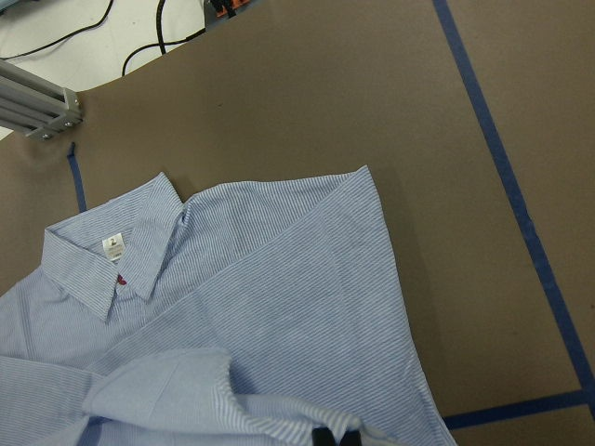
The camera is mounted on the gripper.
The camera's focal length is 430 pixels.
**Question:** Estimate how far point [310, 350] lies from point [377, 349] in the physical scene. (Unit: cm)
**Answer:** Approximately 5.7 cm

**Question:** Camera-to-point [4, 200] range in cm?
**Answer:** Approximately 50.3 cm

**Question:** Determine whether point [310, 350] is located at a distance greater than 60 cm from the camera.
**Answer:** No

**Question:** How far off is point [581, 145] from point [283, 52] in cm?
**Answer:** Approximately 26.0 cm

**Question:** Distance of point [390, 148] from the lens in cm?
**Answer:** Approximately 36.1 cm

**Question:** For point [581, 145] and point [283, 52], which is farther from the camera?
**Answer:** Point [283, 52]

